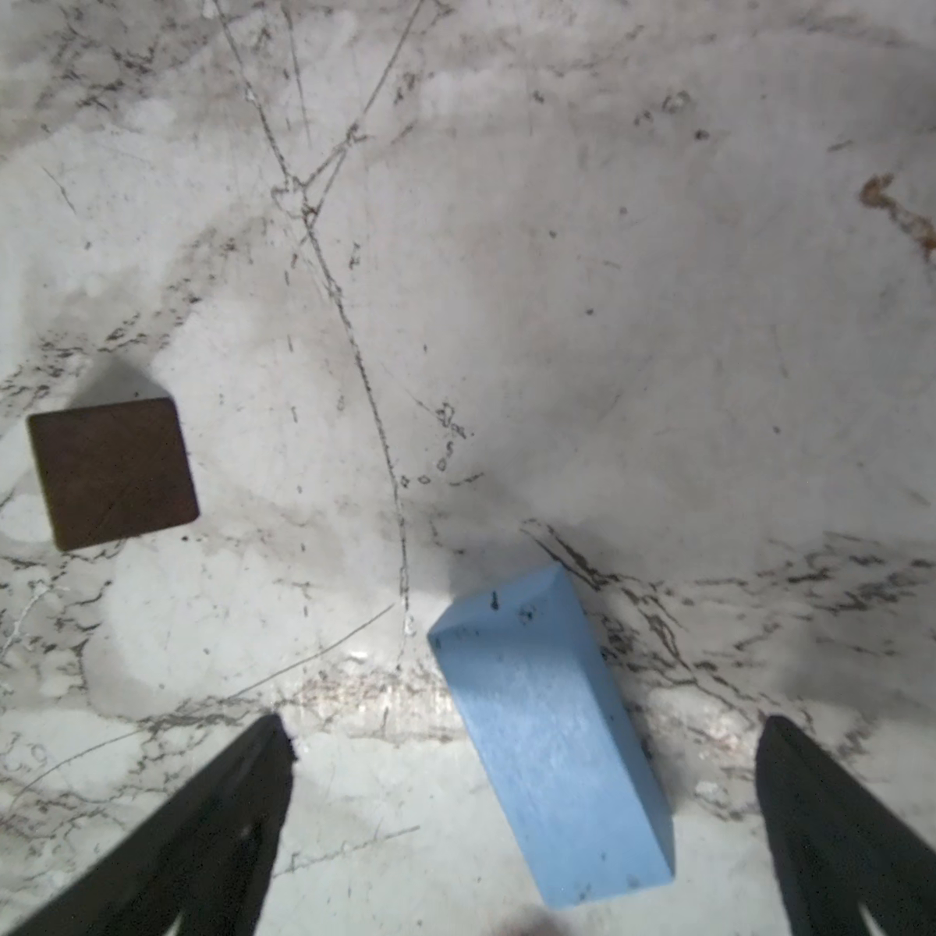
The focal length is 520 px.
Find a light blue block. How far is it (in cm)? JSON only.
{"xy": [555, 739], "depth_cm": 10.2}
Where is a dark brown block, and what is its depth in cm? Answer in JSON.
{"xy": [113, 459], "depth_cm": 12.1}
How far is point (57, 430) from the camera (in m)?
0.116
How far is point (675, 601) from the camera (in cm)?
10.8
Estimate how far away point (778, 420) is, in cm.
9.9
